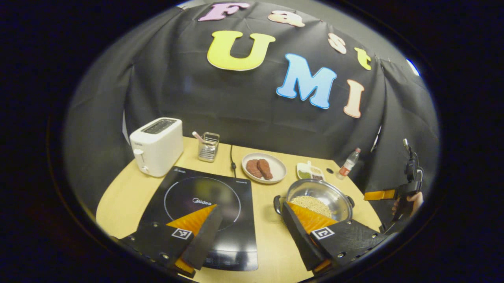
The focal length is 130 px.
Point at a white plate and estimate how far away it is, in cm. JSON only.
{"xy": [277, 167], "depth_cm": 58.8}
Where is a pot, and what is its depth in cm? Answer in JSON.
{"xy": [317, 189], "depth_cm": 44.3}
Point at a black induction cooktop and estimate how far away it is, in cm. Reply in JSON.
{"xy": [191, 190], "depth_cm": 31.8}
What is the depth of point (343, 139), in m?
0.789
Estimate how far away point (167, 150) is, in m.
0.392
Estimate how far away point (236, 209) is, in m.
0.292
